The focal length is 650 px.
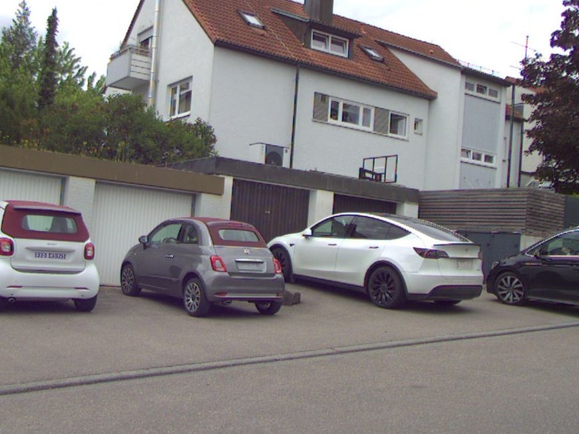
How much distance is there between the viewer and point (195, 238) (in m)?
10.2

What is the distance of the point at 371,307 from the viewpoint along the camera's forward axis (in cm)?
1175

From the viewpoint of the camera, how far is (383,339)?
9088mm

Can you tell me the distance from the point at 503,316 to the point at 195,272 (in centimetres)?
528

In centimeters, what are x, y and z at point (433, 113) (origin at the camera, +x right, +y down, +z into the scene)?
(558, -395, 2778)

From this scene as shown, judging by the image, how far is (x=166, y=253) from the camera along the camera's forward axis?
10.7 meters

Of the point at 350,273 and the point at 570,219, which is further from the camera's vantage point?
the point at 570,219

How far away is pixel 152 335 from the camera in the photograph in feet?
26.6

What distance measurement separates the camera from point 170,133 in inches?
773

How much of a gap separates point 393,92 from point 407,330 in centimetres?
1844

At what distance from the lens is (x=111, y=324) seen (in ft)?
27.9

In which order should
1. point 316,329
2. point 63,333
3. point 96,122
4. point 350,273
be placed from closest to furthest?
point 63,333, point 316,329, point 350,273, point 96,122

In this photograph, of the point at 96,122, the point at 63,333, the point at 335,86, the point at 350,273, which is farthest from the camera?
the point at 335,86

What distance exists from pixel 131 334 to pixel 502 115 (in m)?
26.2

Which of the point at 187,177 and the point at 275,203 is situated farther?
the point at 275,203

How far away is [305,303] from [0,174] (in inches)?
240

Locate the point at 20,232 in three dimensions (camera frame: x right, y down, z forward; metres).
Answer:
(-3.76, 0.21, 8.70)

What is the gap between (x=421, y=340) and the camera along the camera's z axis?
30.8 ft

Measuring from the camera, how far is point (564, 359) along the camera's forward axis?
27.2 ft

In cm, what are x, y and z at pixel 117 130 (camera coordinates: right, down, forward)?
(-584, -283, 2163)

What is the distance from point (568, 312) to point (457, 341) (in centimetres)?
421

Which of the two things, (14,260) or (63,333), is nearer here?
(63,333)

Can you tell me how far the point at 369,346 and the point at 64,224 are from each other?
4.52 metres
